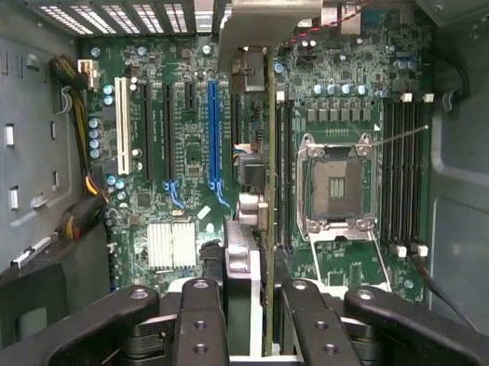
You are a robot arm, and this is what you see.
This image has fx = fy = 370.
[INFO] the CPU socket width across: 7.8 centimeters
